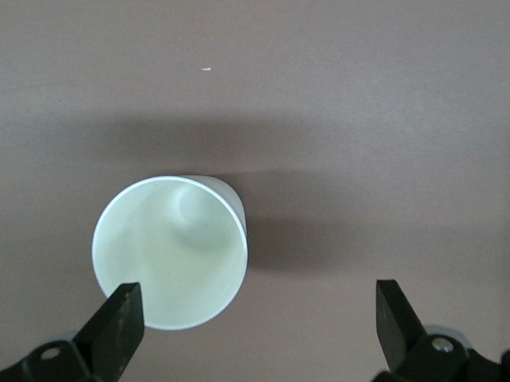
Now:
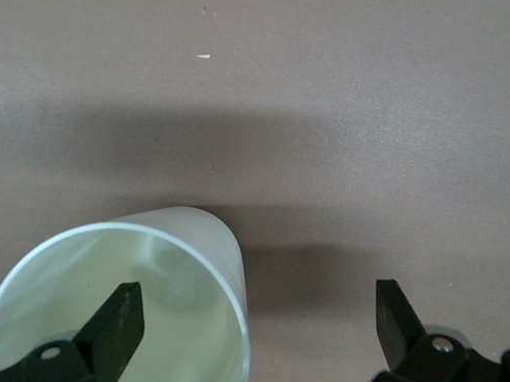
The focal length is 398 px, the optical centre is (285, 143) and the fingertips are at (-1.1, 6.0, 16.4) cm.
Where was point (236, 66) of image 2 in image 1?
[230, 75]
